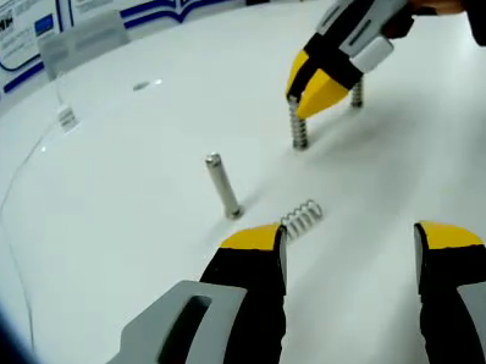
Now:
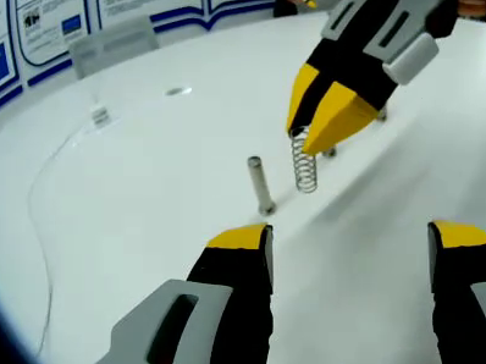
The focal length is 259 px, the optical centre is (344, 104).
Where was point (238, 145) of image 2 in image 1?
[204, 142]
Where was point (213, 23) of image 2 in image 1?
[184, 15]
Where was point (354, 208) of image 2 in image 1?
[331, 205]
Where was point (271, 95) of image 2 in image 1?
[240, 85]
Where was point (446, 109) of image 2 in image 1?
[426, 92]
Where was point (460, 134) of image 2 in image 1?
[443, 119]
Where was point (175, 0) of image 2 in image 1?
out of view
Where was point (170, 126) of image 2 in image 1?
[135, 123]
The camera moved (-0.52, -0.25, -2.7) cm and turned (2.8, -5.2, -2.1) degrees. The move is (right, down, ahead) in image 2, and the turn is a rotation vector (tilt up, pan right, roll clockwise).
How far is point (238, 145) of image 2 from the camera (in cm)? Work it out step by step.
In image 1: (204, 142)
Lens distortion: too large to triangulate
Depth: about 30.1 cm
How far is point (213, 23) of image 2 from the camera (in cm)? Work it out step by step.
In image 1: (184, 15)
Lens distortion: too large to triangulate
Depth: about 213.3 cm
